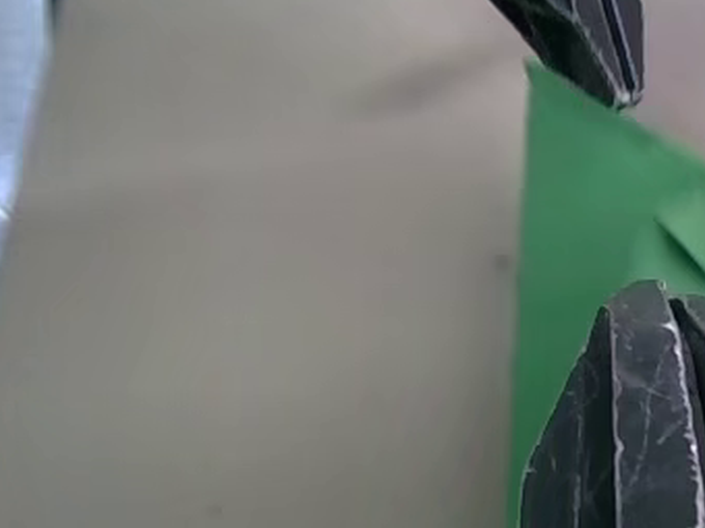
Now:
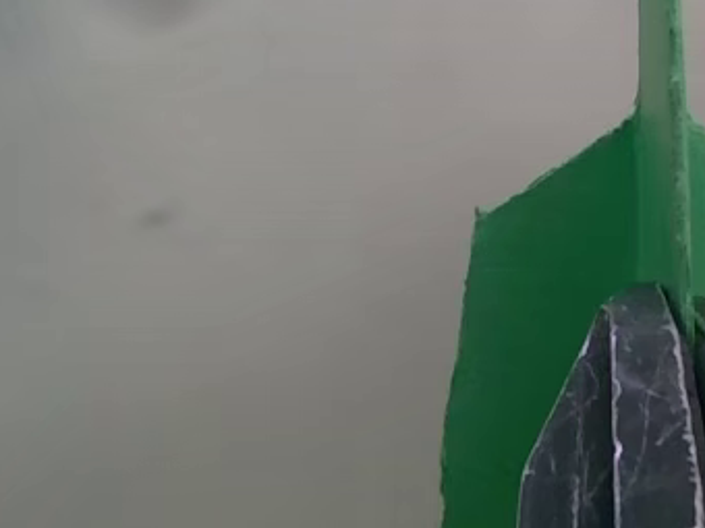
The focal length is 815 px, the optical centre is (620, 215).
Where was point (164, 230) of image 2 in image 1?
[446, 274]
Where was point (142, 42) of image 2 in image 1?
[461, 123]
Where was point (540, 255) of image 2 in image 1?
out of view
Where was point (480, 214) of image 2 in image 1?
out of view
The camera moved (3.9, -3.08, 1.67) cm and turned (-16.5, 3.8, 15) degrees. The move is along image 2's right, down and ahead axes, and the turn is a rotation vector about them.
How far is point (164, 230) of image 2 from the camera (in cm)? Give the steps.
Same point in image 1: (446, 274)
Lens distortion: small
With the camera's turn undone = (446, 274) rotated by (16.5, -3.8, -15) degrees = (377, 90)
Disparity in x = 377 - 164 = 213 px
Pixels from centre = 377 - 620 = -243 px
Depth = (focal length × move right - pixels from centre × move ahead) / disparity = (815 × 3.9 - (-243) × 1.67) / 213 = (3178.5 - (-405.81)) / 213 = 3584.31 / 213 = 16.8 cm
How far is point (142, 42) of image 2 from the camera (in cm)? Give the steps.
Same point in image 1: (461, 123)
Lens distortion: too large to triangulate
Depth by eye ≈ 18.0 cm
